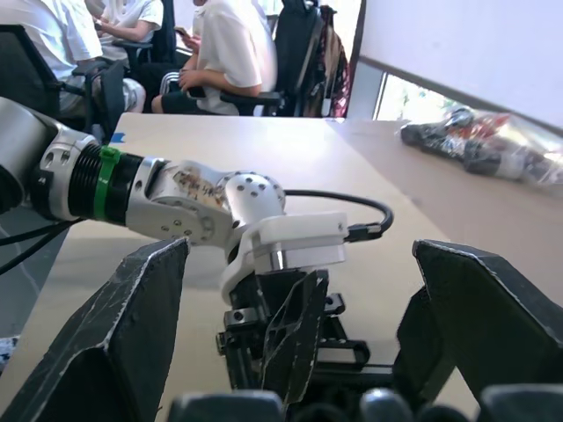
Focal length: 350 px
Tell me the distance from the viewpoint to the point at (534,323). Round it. The depth of the point at (534,323) is 0.06 m.
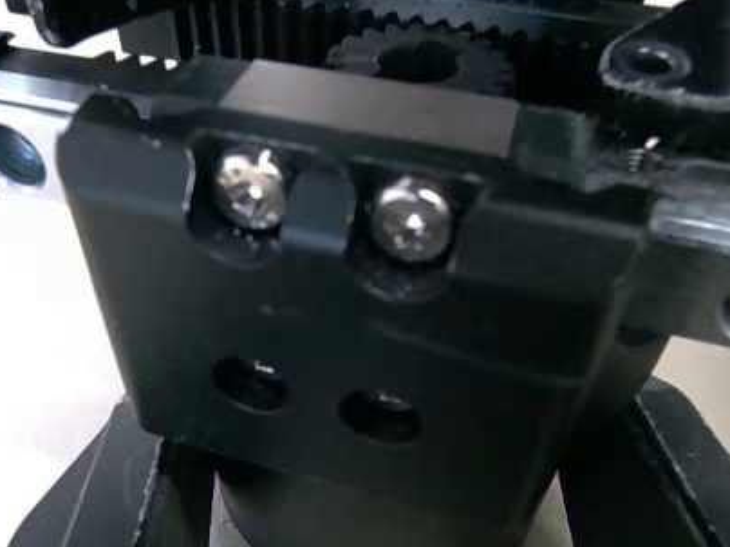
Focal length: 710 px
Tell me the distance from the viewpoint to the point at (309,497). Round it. The depth of the point at (309,497) is 0.07 m.
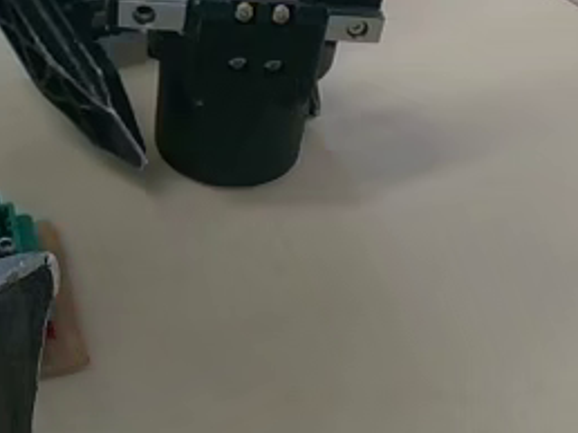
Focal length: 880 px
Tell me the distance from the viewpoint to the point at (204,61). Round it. The depth of the point at (204,61) is 0.24 m.
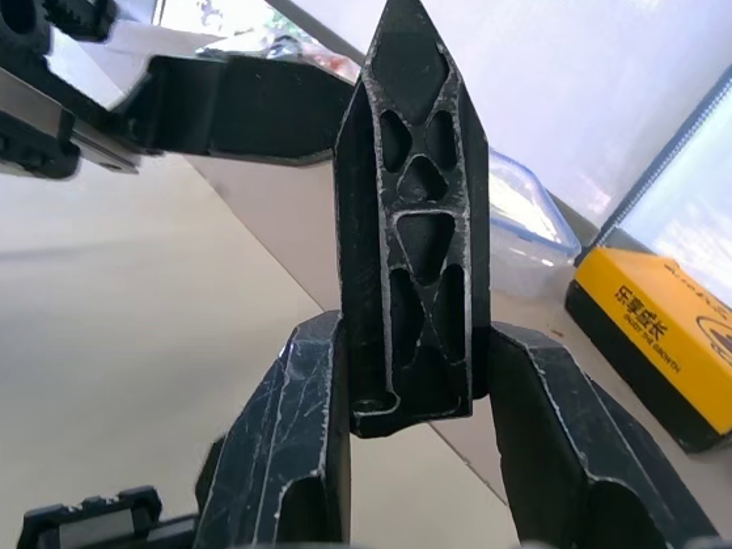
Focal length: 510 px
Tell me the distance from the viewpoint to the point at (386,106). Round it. The depth of the point at (386,106) is 0.09 m.
